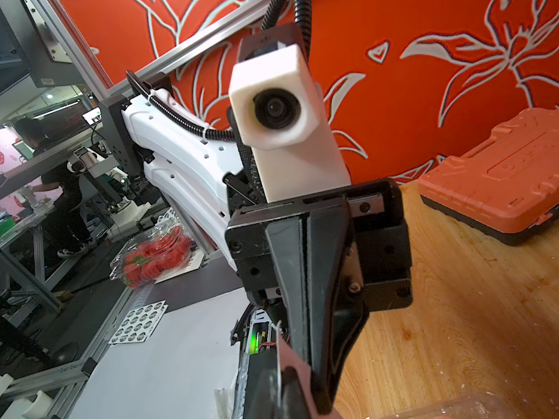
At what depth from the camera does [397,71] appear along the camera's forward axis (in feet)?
2.027

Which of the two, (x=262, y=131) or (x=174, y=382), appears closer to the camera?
(x=262, y=131)

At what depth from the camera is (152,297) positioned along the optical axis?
76.8 centimetres

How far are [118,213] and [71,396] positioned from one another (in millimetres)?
833

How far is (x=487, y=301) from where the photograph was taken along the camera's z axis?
1.253 ft

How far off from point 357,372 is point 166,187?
0.342 meters

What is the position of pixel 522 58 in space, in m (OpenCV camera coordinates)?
(0.479, -0.277, 0.596)

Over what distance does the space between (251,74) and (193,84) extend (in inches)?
22.24

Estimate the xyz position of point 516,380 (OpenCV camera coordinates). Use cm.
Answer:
(24.3, 16.4, 30.5)

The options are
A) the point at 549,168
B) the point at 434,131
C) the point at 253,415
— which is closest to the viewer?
the point at 253,415

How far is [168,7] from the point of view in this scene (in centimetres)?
58.2

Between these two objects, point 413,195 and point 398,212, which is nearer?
point 398,212

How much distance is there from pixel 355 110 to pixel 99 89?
1.786ft

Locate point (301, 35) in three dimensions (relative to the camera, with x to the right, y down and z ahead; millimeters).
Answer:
(11, -79, 148)

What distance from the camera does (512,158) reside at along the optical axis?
1.606 feet

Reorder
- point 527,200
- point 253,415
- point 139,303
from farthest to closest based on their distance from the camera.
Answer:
point 139,303 > point 527,200 > point 253,415

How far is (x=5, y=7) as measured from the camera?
0.558 metres

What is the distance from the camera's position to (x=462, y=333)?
366 millimetres

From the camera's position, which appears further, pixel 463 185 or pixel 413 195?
pixel 413 195

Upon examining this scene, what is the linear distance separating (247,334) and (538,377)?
38.7 centimetres

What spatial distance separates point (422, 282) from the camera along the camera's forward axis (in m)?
0.446

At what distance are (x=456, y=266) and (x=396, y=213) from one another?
36.6 centimetres

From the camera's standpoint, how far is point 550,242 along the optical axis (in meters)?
0.409
